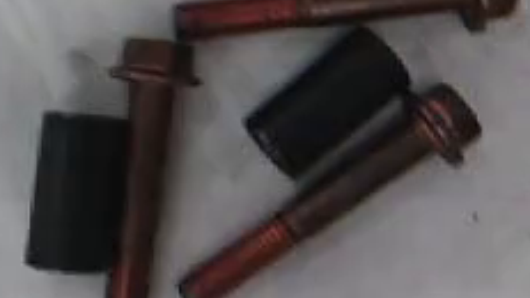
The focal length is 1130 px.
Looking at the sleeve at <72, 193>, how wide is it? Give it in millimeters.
Approximately 19 mm.
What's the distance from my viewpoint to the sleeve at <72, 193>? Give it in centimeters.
Close to 23.4 cm.
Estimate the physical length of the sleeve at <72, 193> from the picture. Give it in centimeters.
3.3 cm, roughly.
